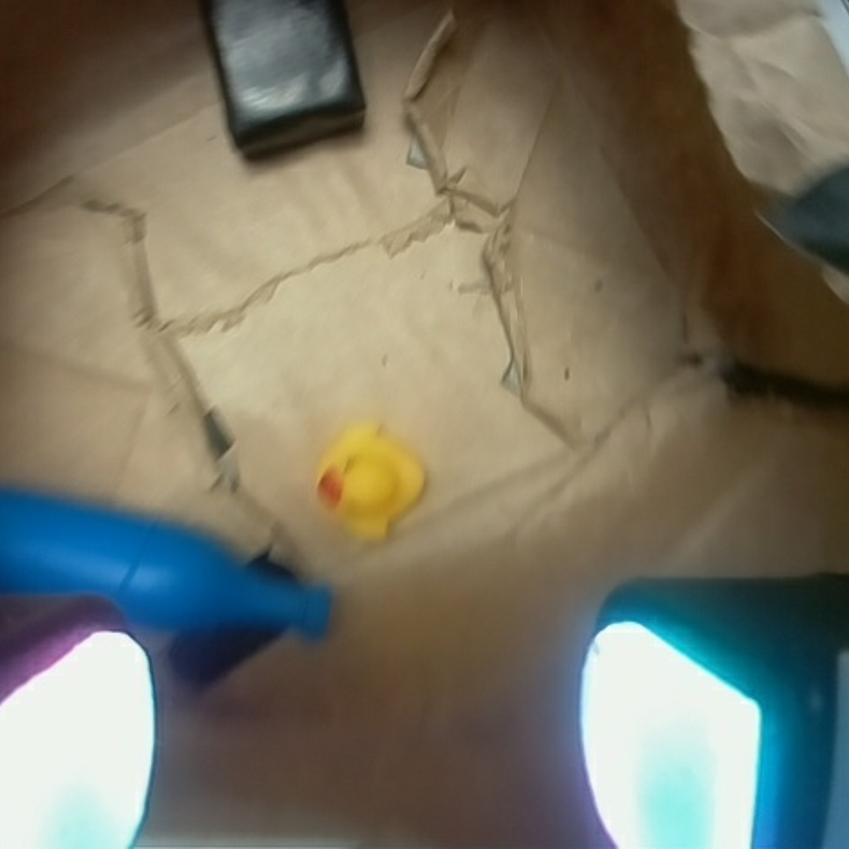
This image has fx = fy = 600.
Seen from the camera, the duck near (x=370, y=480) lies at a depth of 188 mm.
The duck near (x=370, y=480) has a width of 34 mm.
